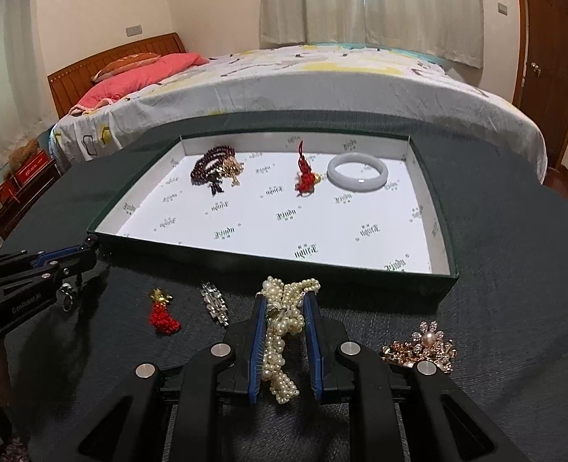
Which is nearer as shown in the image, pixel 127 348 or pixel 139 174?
pixel 127 348

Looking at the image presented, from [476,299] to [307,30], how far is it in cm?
195.5

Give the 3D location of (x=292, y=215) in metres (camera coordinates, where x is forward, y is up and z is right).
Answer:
(0.232, 0.015, 0.008)

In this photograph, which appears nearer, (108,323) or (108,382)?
(108,382)

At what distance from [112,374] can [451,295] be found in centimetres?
26.4

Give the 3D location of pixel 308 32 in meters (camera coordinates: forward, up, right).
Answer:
(1.391, 1.443, 0.172)

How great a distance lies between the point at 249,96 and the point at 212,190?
1.253 ft

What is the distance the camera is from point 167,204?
270 mm

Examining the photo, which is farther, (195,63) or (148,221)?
(195,63)

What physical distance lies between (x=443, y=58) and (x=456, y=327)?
6.405ft

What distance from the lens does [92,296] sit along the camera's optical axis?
0.185 m

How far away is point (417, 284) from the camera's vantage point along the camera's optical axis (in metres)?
0.137

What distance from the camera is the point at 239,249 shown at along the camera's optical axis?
208 mm

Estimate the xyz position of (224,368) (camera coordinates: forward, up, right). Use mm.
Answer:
(71, -45, -20)

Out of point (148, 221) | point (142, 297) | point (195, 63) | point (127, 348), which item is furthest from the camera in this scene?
point (195, 63)

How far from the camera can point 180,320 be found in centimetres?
16.5

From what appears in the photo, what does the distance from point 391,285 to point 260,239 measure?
11.5cm

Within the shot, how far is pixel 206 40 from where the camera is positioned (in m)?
1.662

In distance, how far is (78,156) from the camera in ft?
2.815

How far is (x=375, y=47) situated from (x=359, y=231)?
1812 millimetres

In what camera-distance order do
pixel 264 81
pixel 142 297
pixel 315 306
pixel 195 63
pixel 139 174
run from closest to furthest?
1. pixel 315 306
2. pixel 142 297
3. pixel 139 174
4. pixel 264 81
5. pixel 195 63

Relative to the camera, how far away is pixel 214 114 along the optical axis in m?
0.583

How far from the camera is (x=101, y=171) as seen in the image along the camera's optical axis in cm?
40.0
